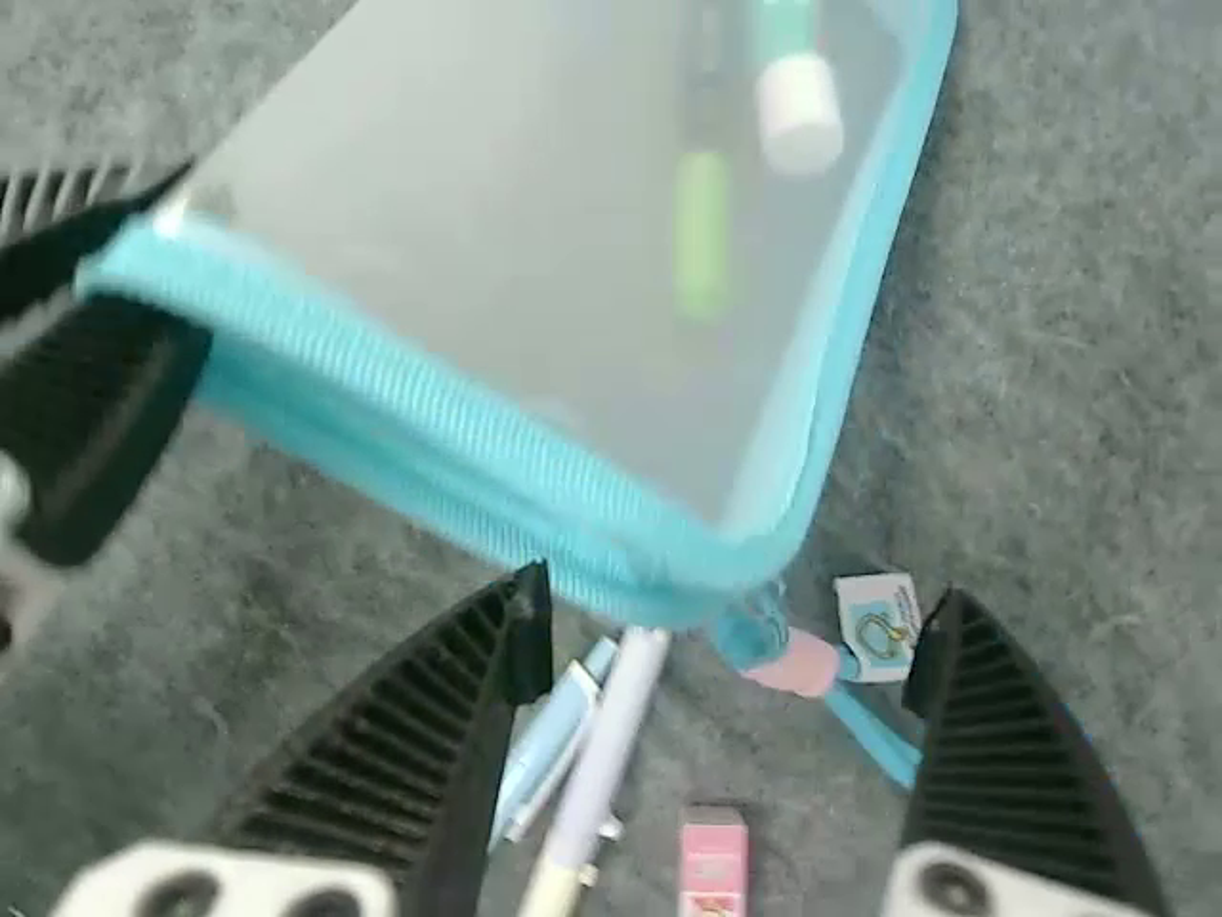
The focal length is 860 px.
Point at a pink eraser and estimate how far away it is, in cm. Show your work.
Location: (711, 851)
Edge pixels: (680, 860), (749, 860)
Size in the image = 749 − 680 = 69 px
Actual size ≈ 1.8 cm
Distance = focal length × actual size / size in the image = 860 × 1.8 / 69 = 22.4 cm
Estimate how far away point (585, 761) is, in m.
0.23
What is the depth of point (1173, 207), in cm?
25.8
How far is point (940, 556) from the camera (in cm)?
24.7
